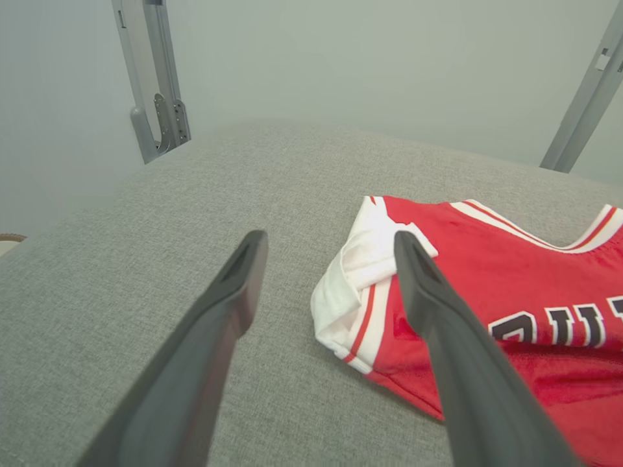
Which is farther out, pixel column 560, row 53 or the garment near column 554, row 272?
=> I'd go with pixel column 560, row 53.
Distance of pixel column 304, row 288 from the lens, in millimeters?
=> It's about 225 millimeters away.
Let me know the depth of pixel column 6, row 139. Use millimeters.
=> Depth: 544 millimeters.
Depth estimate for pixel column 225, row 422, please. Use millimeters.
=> It's 169 millimeters away.
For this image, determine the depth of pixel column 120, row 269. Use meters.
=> Maybe 0.237 meters.
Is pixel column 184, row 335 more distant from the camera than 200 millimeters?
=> no
